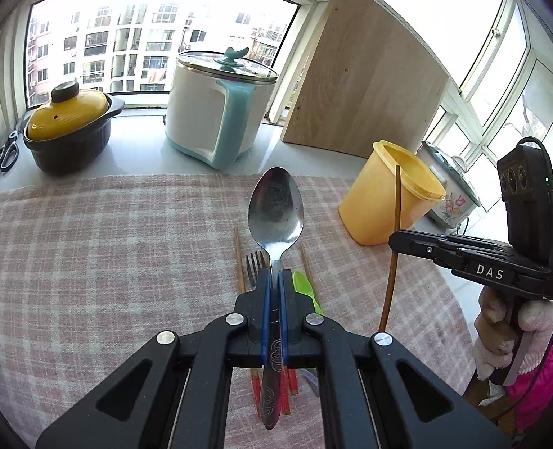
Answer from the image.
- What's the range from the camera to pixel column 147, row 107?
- roughly 37.0 cm
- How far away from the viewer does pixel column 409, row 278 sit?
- roughly 33.7 cm
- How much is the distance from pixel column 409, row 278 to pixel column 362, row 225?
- roughly 14.5 cm
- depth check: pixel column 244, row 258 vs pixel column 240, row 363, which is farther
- pixel column 244, row 258
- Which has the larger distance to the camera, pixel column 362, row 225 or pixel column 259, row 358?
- pixel column 362, row 225
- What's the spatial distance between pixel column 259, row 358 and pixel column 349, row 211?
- roughly 30.8 cm
